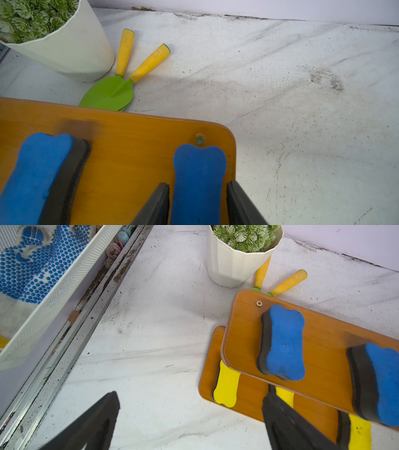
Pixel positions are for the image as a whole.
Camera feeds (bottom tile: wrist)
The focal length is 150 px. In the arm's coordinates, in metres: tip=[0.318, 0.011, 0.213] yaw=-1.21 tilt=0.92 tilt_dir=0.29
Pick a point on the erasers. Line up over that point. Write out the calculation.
Erasers: pixel (283, 341)
Where the gripper would land: (183, 397)
Offset right in the picture: about 0.093 m
Offset up in the picture: about 0.047 m
Picture right, in the arm's axes = (cos(yaw), sin(yaw)) = (cos(-1.21), sin(-1.21)) = (0.353, -0.936)
Picture up, in the arm's axes = (-sin(yaw), cos(yaw)) = (0.936, 0.353)
Move = offset right * picture right + offset up * picture up = 0.093 * (0.353, -0.936) + 0.047 * (0.936, 0.353) = (0.077, -0.070) m
New position = tip + move = (0.318, 0.011) + (0.077, -0.070) = (0.395, -0.059) m
Length of the move = sqrt(0.077^2 + (-0.070)^2) = 0.104 m
Already lined up (within 0.02 m)? 0.104 >= 0.02, so no
